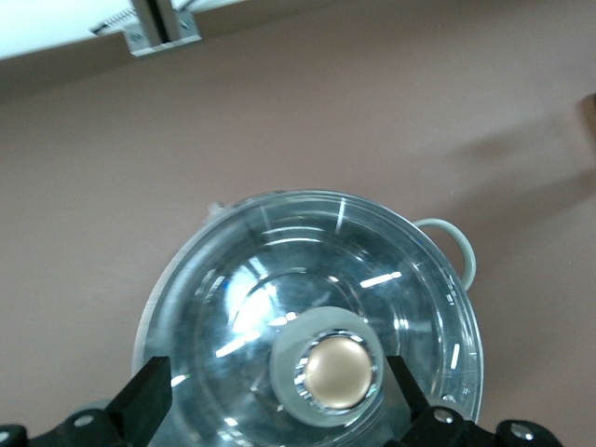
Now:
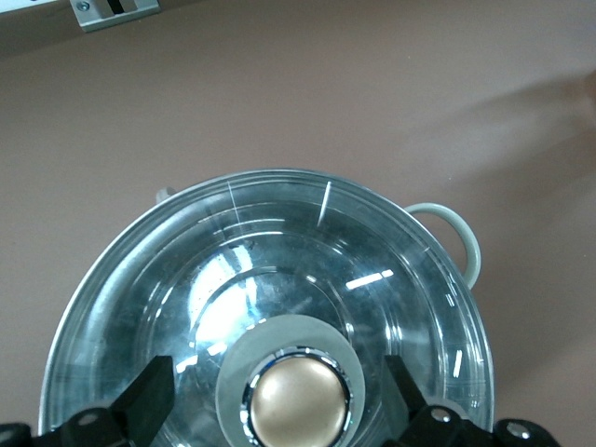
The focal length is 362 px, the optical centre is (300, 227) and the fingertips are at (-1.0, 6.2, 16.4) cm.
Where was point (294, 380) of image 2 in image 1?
[335, 353]
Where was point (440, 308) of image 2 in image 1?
[442, 306]
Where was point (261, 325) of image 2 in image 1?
[303, 314]
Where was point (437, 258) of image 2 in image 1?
[439, 263]
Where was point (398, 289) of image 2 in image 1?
[406, 288]
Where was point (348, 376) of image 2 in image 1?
[375, 351]
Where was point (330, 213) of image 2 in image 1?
[347, 223]
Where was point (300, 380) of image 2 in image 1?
[339, 353]
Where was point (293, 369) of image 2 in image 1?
[333, 346]
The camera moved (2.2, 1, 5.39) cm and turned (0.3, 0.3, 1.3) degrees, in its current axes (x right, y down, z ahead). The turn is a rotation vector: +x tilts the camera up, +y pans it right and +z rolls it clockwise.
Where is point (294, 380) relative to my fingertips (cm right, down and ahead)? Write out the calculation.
In image 1: (335, 353)
Lens distortion: small
Corrected for the turn = (335, 353) rotated by (-0.3, -0.3, -1.3) degrees = (336, 354)
Disparity in x = 336 - 294 = 42 px
Pixels from centre = 336 - 300 = 36 px
Depth = (focal length * move right - pixels from centre * move ahead) / disparity = (362 * 2.2 - 36 * 5.39) / 42 = (796.4 - 194.04) / 42 = 602.36 / 42 = 14.3 cm
Right of the camera = (x - centre x) * depth / focal length = (294 - 300) * 14.3 / 362 = -0.2 cm
Down from the camera = (y - centre y) * depth / focal length = (380 - 227) * 14.3 / 362 = 6.0 cm
From the fingertips = (right, down, depth) - fingertips = (-0.2, 6.0, 14.3) - (-1.0, 6.2, 16.4) = (0.8, -0.2, -2.1) cm
Between the fingers? yes
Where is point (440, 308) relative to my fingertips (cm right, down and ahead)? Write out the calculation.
In image 1: (442, 306)
Lens distortion: small
Corrected for the turn = (442, 306) rotated by (-0.3, -0.3, -1.3) degrees = (442, 305)
Disparity in y = 305 - 308 = -3 px, too small to triangulate
Depth by eye ~ 19.5 cm
Right of the camera = (x - centre x) * depth / focal length = (440 - 300) * 19.5 / 362 = 7.5 cm
Down from the camera = (y - centre y) * depth / focal length = (308 - 227) * 19.5 / 362 = 4.4 cm
From the fingertips = (right, down, depth) - fingertips = (7.5, 4.4, 19.5) - (-1.0, 6.2, 16.4) = (8.5, -1.8, 3.1) cm
Between the fingers? no
